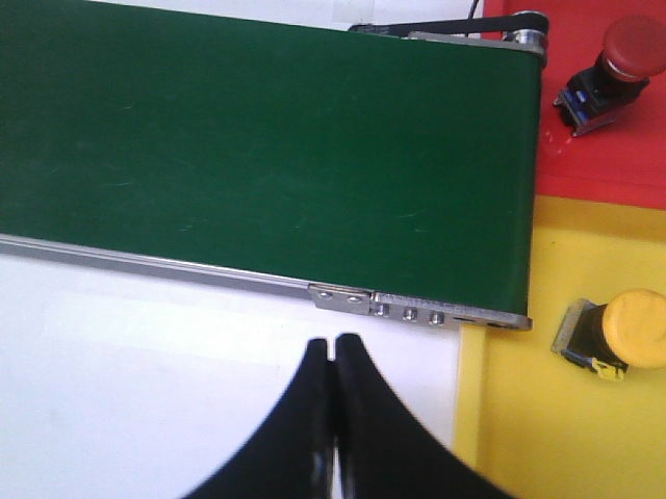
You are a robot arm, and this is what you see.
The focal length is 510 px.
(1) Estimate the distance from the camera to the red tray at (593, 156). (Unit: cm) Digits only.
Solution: 34.8
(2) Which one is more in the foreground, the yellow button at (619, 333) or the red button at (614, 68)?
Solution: yellow button
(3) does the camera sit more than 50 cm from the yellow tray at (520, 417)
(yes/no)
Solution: No
